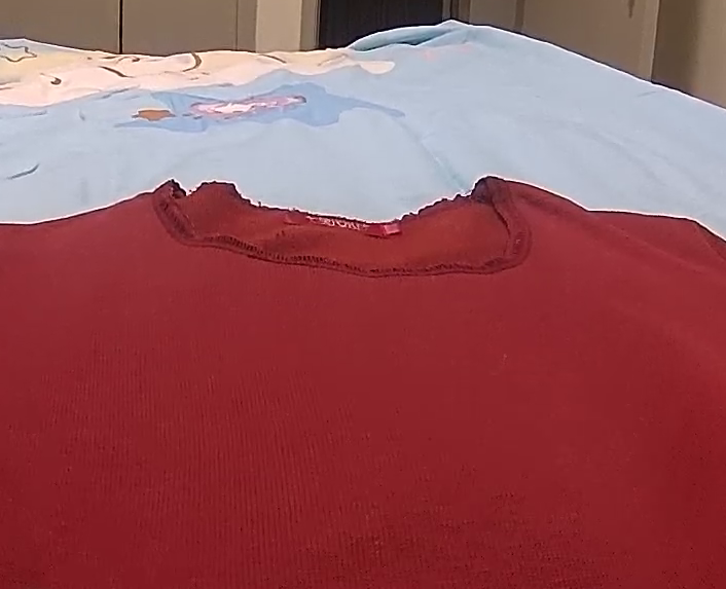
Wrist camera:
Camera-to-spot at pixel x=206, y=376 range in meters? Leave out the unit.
0.214
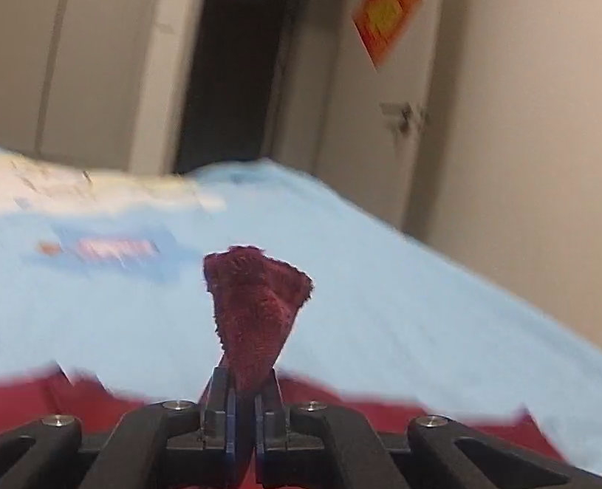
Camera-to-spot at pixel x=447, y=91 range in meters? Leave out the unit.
2.603
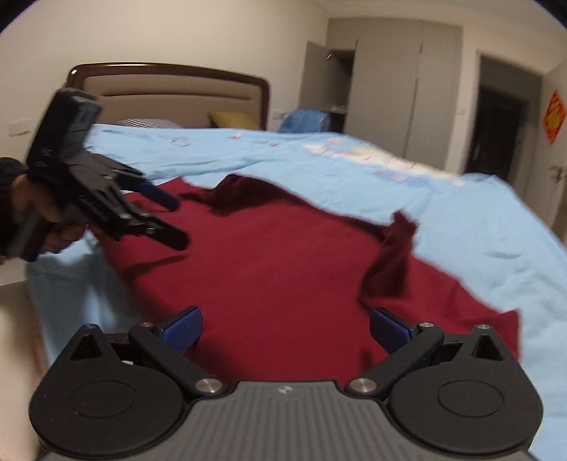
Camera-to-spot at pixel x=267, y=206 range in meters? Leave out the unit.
0.365
